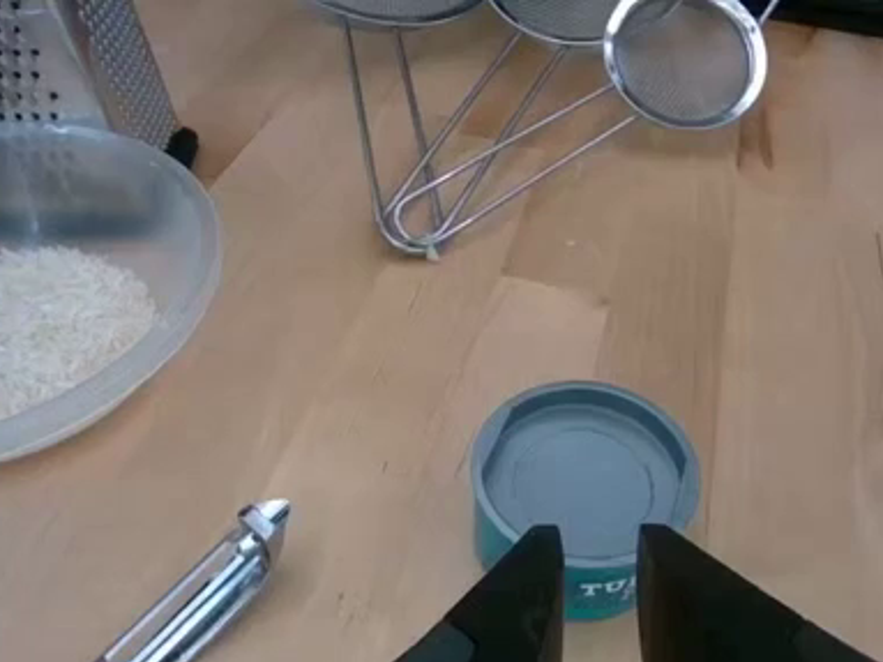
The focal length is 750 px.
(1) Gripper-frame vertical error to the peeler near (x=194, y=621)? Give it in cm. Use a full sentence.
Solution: In the end effector's frame, the vertical correction needed to align with the peeler near (x=194, y=621) is 6.3 centimetres down.
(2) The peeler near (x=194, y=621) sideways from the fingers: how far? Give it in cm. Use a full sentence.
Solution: The side-to-side move that centers the gripper on the peeler near (x=194, y=621) is 9.9 centimetres left.
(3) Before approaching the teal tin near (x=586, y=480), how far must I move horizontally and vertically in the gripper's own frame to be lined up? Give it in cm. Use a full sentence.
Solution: To center the teal tin near (x=586, y=480) on the tool axis, the gripper moves 0.7 centimetres right and 3.5 centimetres down.
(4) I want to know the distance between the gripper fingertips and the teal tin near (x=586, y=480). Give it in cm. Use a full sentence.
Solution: From the fingertips, the distance to the teal tin near (x=586, y=480) comes to 10.7 centimetres.
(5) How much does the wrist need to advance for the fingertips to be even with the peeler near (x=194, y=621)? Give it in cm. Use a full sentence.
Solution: Depth-wise, along the approach, the peeler near (x=194, y=621) lies in front of the fingers by 7.3 centimetres.
